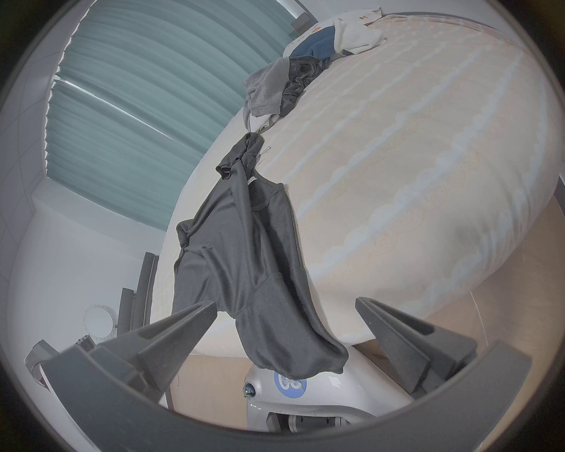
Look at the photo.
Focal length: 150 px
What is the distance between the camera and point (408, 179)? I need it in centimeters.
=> 11.1
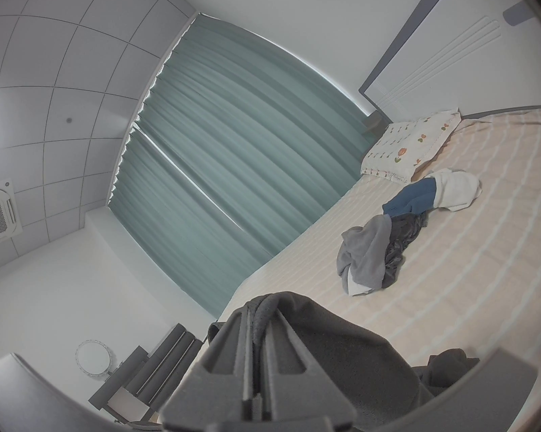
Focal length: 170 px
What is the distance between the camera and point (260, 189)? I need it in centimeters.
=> 176.3
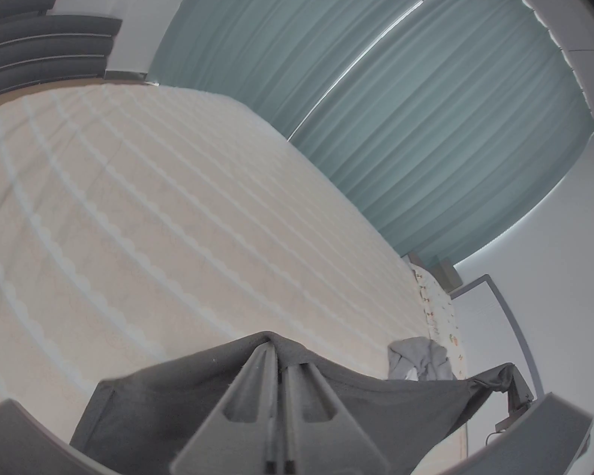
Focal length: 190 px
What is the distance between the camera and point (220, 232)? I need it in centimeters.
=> 32.6
